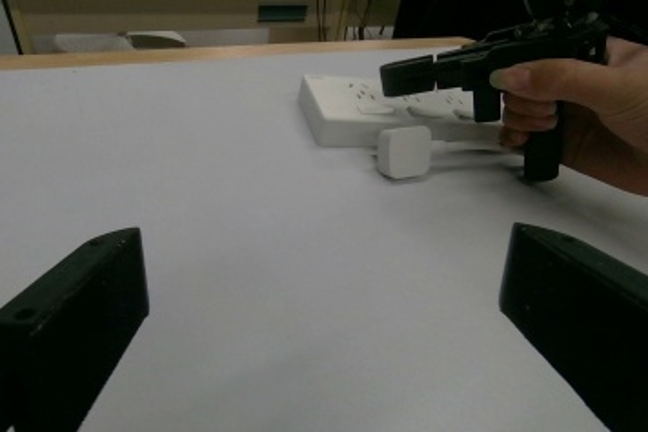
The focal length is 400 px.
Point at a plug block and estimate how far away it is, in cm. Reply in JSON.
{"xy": [403, 152], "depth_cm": 28.5}
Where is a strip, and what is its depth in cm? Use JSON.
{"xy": [352, 104], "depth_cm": 32.8}
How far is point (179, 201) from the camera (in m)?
0.247
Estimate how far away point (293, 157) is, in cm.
30.2
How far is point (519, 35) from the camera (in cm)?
26.3
